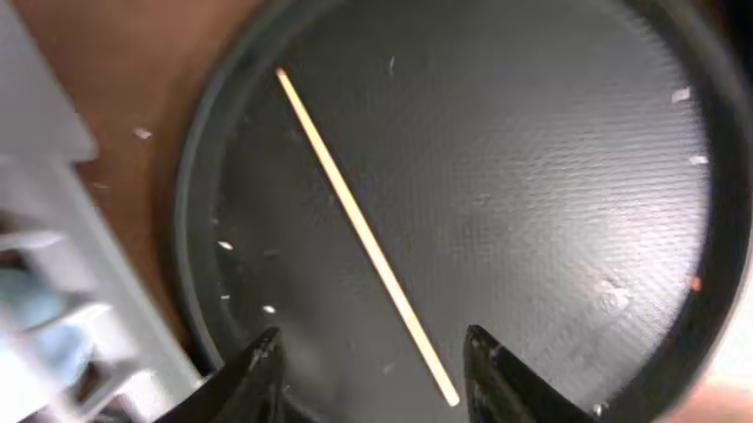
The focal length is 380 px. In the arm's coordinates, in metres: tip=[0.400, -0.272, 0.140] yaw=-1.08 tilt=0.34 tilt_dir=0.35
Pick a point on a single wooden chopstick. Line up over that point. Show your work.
Single wooden chopstick: at (366, 236)
Spot straight below the gripper: (364, 236)
Offset right in the image: about 0.002 m
Offset up in the image: about 0.000 m
Image right, in the arm's axes = (cos(yaw), sin(yaw)) = (cos(-1.08), sin(-1.08)) = (0.471, -0.882)
Image up, in the arm's axes = (-sin(yaw), cos(yaw)) = (0.882, 0.471)
Move = offset right * image right + offset up * image up = 0.002 * (0.471, -0.882) + 0.000 * (0.882, 0.471) = (0.001, -0.002) m
New position = tip + move = (0.400, -0.272) + (0.001, -0.002) = (0.401, -0.274) m
Length of the move = sqrt(0.001^2 + (-0.002)^2) = 0.002 m
Already lined up (within 0.02 m)? 0.002 < 0.02, so yes
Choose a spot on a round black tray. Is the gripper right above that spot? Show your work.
Round black tray: at (565, 176)
Spot straight below the gripper: (364, 236)
Offset right in the image: about 0.130 m
Offset up in the image: about 0.039 m
Image right, in the arm's axes = (cos(yaw), sin(yaw)) = (cos(-1.08), sin(-1.08)) = (0.471, -0.882)
Image up, in the arm's axes = (-sin(yaw), cos(yaw)) = (0.882, 0.471)
Move = offset right * image right + offset up * image up = 0.130 * (0.471, -0.882) + 0.039 * (0.882, 0.471) = (0.096, -0.096) m
New position = tip + move = (0.400, -0.272) + (0.096, -0.096) = (0.496, -0.368) m
Length of the move = sqrt(0.096^2 + (-0.096)^2) = 0.136 m
Lined up (within 0.02 m)? 0.136 >= 0.02, so no
